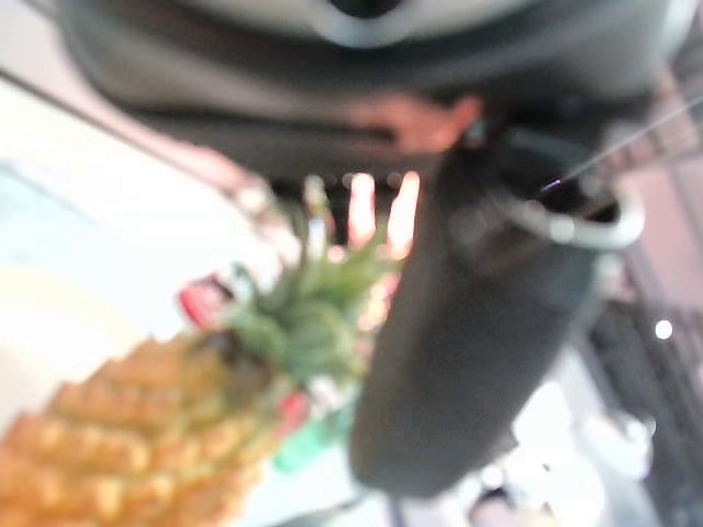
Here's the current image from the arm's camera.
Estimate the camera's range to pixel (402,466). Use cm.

Approximately 8.4 centimeters.

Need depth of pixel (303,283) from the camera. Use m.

Estimated at 0.145 meters.

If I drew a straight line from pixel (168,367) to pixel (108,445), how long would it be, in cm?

Somewhere around 3.0 centimeters.

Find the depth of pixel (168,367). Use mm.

The camera is 130 millimeters from pixel (168,367).

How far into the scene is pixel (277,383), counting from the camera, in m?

About 0.134 meters from the camera.

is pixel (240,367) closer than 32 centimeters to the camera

yes

